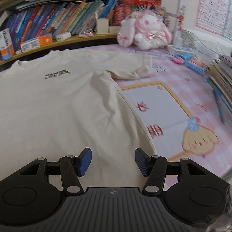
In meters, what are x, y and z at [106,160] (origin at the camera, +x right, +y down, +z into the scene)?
(-0.015, 0.069, 0.199)

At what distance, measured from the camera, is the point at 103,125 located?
0.241 m

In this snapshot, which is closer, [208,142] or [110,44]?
[208,142]

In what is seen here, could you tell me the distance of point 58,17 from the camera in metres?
0.425

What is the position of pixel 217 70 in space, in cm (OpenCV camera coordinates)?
(35.6, -15.9, 34.2)

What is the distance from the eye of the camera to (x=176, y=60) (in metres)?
0.428

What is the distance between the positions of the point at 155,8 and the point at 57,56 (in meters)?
0.522

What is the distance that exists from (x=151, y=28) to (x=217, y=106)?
37.6 centimetres

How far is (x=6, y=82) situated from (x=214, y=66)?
0.751m

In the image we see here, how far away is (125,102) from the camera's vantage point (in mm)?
276

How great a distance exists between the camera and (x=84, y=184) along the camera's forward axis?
0.569 ft

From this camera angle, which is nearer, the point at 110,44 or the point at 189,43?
the point at 110,44

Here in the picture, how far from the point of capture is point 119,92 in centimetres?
29.5

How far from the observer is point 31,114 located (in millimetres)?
254

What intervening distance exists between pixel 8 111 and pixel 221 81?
635mm

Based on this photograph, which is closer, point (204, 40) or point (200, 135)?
point (200, 135)

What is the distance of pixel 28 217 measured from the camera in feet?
0.100
